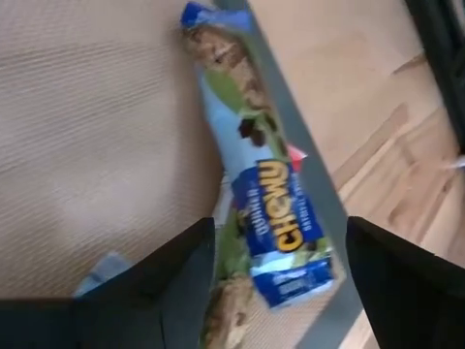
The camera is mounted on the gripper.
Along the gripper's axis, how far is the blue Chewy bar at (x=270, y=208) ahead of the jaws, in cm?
0.6
